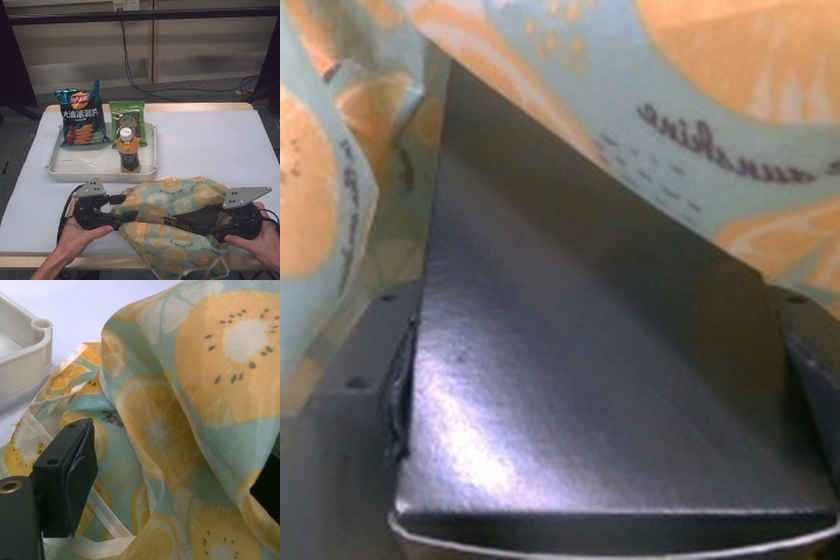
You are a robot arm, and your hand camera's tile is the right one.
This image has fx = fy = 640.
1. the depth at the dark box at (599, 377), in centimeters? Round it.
8 cm
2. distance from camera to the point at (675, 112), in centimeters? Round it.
11 cm
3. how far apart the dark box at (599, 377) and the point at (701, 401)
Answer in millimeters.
13 mm
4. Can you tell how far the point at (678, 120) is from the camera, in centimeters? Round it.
11 cm
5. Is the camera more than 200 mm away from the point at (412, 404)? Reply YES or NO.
NO
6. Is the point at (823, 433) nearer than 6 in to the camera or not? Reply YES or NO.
YES
